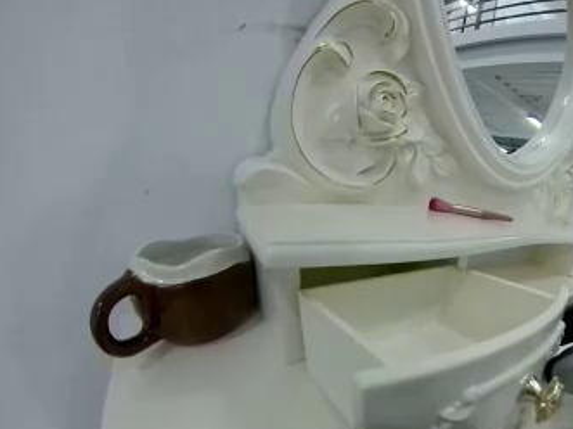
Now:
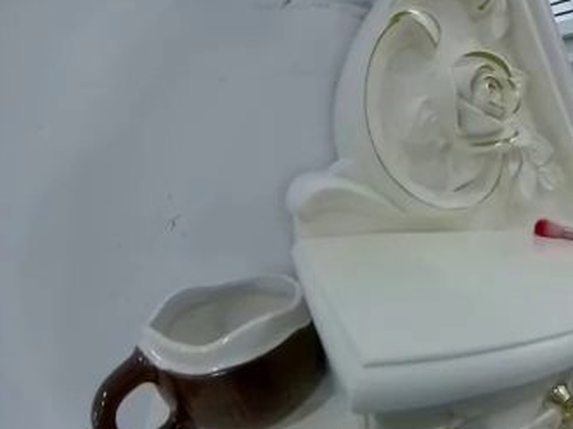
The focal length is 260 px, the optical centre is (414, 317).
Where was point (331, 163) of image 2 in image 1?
[266, 151]
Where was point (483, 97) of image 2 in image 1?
[378, 106]
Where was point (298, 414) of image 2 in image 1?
[235, 333]
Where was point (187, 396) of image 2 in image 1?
[159, 311]
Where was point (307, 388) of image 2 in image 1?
[243, 313]
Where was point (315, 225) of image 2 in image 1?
[253, 195]
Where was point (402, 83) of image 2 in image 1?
[320, 96]
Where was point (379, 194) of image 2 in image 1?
[300, 174]
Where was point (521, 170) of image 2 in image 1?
[416, 159]
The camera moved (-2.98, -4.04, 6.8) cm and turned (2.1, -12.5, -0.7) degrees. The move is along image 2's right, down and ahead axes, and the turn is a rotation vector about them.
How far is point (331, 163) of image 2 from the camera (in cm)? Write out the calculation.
Match in image 1: (266, 151)
Lens distortion: too large to triangulate
Estimated depth ≈ 15.1 cm
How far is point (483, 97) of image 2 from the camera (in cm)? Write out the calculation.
Match in image 1: (378, 106)
Lens distortion: too large to triangulate
Estimated depth ≈ 13.2 cm
